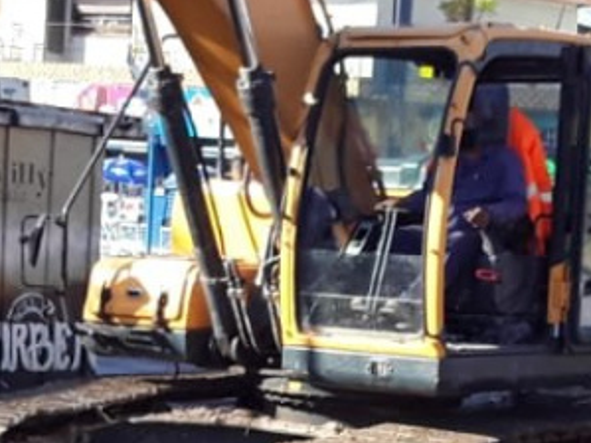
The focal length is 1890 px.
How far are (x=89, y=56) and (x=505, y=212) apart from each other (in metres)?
36.2

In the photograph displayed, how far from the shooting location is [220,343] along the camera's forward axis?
29.1 feet

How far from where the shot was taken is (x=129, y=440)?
899cm

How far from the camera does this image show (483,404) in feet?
29.3

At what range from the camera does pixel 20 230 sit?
1334cm

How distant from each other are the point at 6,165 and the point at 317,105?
523 centimetres

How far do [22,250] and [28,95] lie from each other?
24.6 meters

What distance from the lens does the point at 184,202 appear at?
337 inches

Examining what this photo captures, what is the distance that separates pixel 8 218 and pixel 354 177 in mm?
5220

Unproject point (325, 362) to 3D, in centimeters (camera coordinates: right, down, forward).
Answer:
(13, 62, 830)

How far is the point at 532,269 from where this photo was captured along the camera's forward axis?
8.49 m

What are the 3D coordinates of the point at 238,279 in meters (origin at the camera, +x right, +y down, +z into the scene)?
(-0.27, 0.27, 8.78)

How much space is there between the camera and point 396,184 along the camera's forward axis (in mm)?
8499

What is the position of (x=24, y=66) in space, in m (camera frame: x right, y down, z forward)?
(-6.19, -3.55, 43.15)

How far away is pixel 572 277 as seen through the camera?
8.46m

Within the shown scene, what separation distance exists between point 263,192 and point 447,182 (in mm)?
968

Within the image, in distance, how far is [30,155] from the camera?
43.9ft

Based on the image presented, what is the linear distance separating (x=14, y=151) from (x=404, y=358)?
19.2 feet
